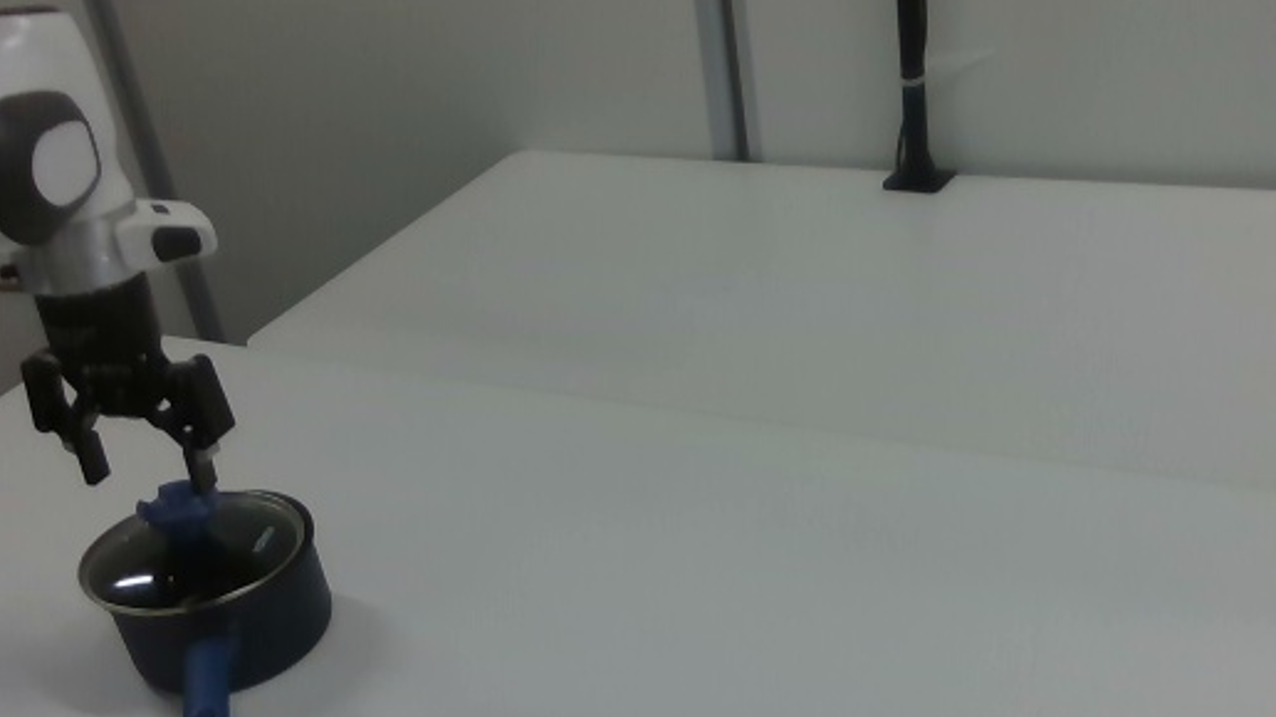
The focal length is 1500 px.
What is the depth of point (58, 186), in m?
0.914
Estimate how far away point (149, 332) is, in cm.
105.8
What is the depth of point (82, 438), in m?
1.120
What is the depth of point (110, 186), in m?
1.002
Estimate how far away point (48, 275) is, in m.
1.002
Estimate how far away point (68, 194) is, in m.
0.923
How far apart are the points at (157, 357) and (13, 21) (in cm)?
24.3
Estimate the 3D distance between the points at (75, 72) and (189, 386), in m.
0.221
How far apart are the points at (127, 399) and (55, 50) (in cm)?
24.6
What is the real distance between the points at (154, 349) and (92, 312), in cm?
5.3
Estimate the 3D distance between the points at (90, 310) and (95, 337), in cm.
2.0
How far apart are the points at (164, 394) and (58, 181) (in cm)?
21.2
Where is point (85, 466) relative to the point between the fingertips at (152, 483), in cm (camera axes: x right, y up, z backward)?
-4.8, 1.3, 0.5
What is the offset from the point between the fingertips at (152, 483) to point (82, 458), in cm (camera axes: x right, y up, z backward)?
-4.9, 1.8, 0.9
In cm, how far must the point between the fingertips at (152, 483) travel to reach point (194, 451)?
6.2
